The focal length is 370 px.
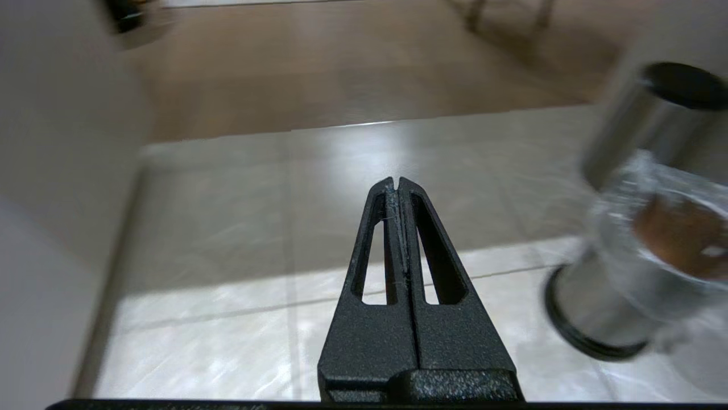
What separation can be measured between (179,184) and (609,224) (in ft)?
3.41

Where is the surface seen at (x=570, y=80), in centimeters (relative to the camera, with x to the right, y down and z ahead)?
(83.1, -51.3, 147.7)

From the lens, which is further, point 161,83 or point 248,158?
point 161,83

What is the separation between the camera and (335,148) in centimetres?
117.6

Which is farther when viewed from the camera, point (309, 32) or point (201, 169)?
point (309, 32)

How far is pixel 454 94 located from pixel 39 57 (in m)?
1.19

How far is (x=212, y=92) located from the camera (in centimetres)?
138.0

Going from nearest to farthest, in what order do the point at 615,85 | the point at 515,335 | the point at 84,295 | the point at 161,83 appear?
the point at 84,295, the point at 515,335, the point at 615,85, the point at 161,83

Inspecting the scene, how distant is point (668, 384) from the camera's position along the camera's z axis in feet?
2.41

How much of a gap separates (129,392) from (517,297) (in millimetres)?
804

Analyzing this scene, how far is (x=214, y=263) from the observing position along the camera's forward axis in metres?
0.89

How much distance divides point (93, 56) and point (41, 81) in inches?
8.19

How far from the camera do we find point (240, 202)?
1016 mm

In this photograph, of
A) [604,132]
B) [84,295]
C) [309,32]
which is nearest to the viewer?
[84,295]

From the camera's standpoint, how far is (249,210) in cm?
99.9

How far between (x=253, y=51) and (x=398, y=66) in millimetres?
626

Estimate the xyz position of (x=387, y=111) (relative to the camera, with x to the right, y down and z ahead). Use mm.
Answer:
(88, -346, 1319)

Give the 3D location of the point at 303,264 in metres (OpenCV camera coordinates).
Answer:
(-0.143, 0.134, 0.895)

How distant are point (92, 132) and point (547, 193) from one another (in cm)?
114.1

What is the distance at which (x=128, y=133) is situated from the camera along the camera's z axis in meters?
0.93

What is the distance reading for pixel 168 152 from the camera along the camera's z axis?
3.752 feet

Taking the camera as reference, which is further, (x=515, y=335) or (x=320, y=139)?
(x=320, y=139)

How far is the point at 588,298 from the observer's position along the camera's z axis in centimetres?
72.3
